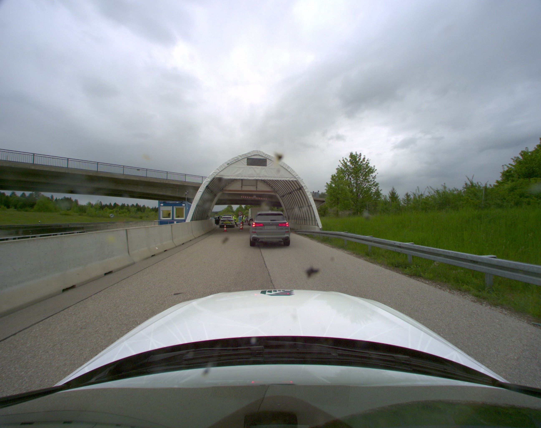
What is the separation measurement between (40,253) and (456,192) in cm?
2219

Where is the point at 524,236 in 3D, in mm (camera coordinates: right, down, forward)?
(6626, 611, 5353)

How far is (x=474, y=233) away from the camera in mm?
6554

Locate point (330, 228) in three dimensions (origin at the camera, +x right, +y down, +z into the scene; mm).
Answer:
(4406, 1190, 15914)

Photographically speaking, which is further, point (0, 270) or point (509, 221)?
point (509, 221)

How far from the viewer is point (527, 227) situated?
5.69 metres

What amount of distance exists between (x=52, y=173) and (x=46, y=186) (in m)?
6.32

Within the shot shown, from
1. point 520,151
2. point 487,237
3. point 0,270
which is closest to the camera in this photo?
point 0,270

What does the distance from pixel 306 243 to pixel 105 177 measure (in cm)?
2735

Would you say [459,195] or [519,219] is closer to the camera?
[519,219]

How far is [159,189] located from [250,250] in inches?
1059

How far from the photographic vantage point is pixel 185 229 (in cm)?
1217

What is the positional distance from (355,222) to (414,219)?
463 centimetres

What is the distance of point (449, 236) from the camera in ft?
23.2

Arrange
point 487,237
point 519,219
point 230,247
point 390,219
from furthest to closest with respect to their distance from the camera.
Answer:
point 390,219
point 230,247
point 519,219
point 487,237

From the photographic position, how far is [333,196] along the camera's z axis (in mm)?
26582

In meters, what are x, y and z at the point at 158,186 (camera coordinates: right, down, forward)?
(-17.05, -3.74, 29.75)

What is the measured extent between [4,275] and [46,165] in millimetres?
27964

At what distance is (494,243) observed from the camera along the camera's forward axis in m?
5.77

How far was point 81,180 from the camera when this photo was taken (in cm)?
2479

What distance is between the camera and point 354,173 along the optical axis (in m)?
30.5

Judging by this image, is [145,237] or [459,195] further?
[459,195]

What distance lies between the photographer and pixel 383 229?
1043cm
